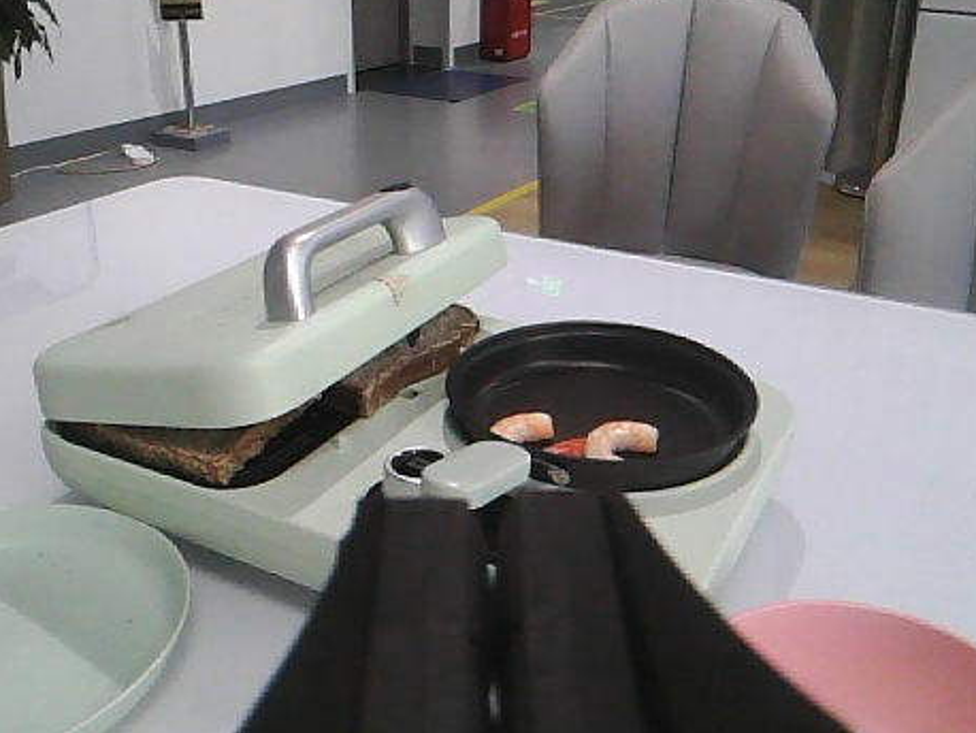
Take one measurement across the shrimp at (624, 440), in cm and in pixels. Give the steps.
Actual span ≈ 3.6 cm
Edges: (587, 440), (657, 440)
Span in pixels = 657 − 587 = 70 px
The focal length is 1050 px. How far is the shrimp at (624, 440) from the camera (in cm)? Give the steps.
Depth = focal length × actual span / span in pixels = 1050 × 3.6 / 70 = 54.0 cm
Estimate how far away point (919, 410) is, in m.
0.707
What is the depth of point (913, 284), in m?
1.250
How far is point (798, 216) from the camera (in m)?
1.715
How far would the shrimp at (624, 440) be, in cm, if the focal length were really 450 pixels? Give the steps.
Depth = focal length × actual span / span in pixels = 450 × 3.6 / 70 = 23.1 cm
